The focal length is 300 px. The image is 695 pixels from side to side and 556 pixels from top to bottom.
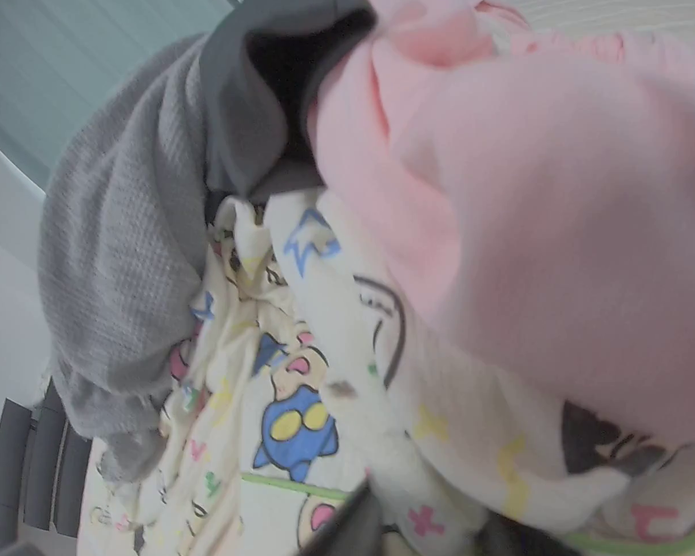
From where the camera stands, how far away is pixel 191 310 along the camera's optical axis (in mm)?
134

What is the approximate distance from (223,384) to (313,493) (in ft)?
0.242

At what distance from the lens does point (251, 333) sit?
14.8 centimetres

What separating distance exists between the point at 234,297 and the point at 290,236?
0.080 metres

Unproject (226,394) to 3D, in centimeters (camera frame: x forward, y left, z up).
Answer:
(13.8, 6.1, -5.4)

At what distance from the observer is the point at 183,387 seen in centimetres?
14.4

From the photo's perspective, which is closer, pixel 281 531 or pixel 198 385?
pixel 281 531

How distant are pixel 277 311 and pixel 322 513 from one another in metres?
0.098

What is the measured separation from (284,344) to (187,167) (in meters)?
0.093

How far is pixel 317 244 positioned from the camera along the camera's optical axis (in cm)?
7.8

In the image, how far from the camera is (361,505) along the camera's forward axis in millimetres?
65

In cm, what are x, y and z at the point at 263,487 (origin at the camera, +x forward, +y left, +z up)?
(10.0, 3.7, -7.8)

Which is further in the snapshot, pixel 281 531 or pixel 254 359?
pixel 254 359

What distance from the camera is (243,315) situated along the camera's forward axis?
151mm

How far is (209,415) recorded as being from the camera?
136mm

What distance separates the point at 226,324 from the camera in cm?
14.7

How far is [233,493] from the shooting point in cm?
11.5

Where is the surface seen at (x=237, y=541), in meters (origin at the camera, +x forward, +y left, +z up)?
(0.099, 0.055, -0.110)

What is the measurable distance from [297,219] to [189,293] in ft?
0.250

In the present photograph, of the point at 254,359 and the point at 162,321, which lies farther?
the point at 254,359

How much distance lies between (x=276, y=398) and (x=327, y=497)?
0.167 ft

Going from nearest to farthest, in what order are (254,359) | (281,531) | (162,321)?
(281,531), (162,321), (254,359)

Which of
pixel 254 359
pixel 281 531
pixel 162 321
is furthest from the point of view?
pixel 254 359
